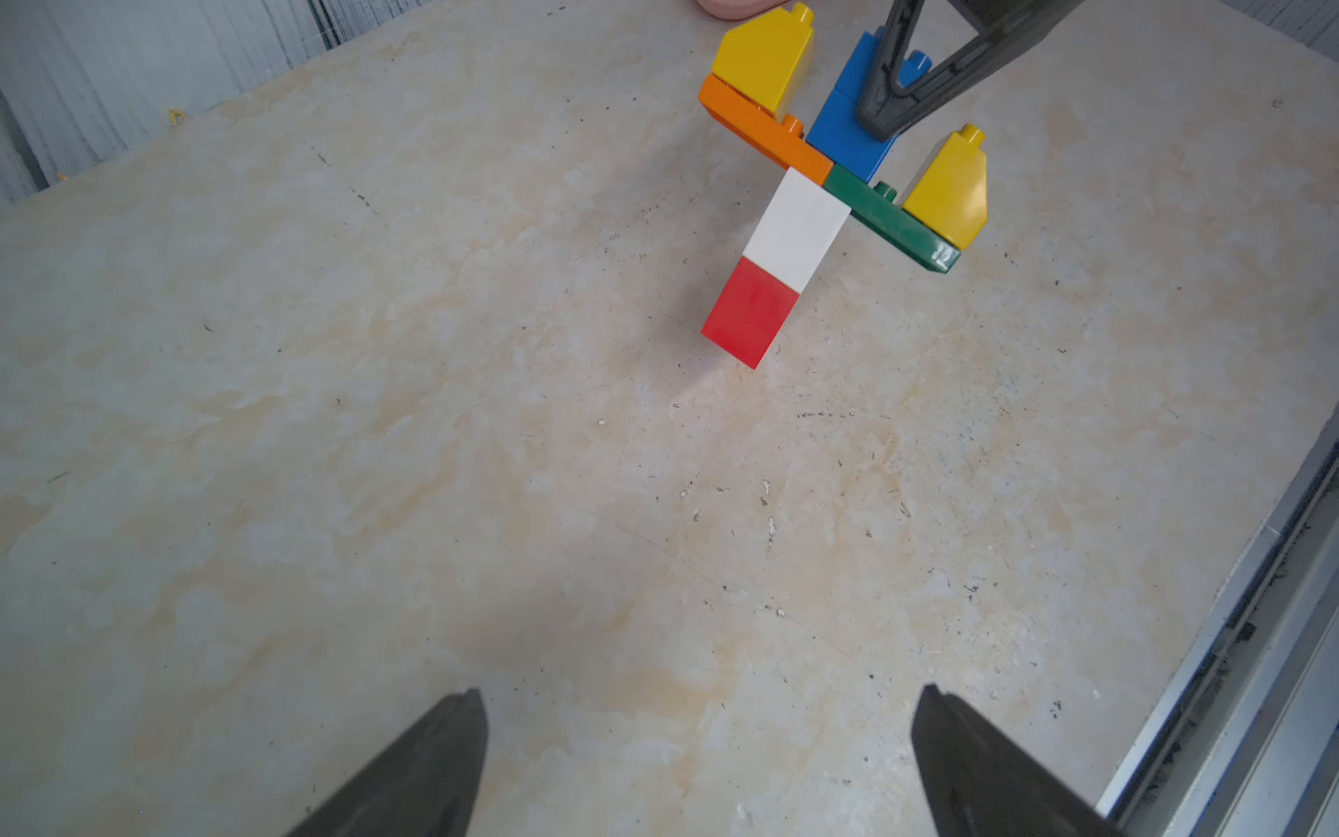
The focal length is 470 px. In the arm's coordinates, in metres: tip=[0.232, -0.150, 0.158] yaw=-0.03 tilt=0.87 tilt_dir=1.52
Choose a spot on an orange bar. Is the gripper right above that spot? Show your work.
Orange bar: pixel (778, 141)
Spot straight below the gripper: (676, 669)
Gap right in the picture ≈ 0.040 m
Gap up in the picture ≈ 0.187 m
Picture right, in the arm's axes = (cos(yaw), sin(yaw)) = (cos(-0.03), sin(-0.03)) = (1.000, -0.030)
Picture up, in the arm's axes = (-sin(yaw), cos(yaw)) = (0.030, 1.000)
Move = gap right * picture right + gap up * picture up = 0.040 * (1.000, -0.030) + 0.187 * (0.030, 1.000) = (0.046, 0.186) m
New position = tip + move = (0.232, -0.150) + (0.046, 0.186) = (0.278, 0.036) m
Length of the move = sqrt(0.046^2 + 0.186^2) = 0.192 m
Lined up (within 0.02 m)? 0.192 >= 0.02, so no
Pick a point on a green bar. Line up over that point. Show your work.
Green bar: pixel (881, 216)
Spot straight below the gripper: (676, 669)
Gap right in the picture ≈ 0.083 m
Gap up in the picture ≈ 0.163 m
Picture right, in the arm's axes = (cos(yaw), sin(yaw)) = (cos(-0.03), sin(-0.03)) = (1.000, -0.030)
Picture up, in the arm's axes = (-sin(yaw), cos(yaw)) = (0.030, 1.000)
Move = gap right * picture right + gap up * picture up = 0.083 * (1.000, -0.030) + 0.163 * (0.030, 1.000) = (0.088, 0.161) m
New position = tip + move = (0.232, -0.150) + (0.088, 0.161) = (0.320, 0.011) m
Length of the move = sqrt(0.088^2 + 0.161^2) = 0.183 m
Lined up before the move (within 0.02 m)? 0.183 >= 0.02, so no
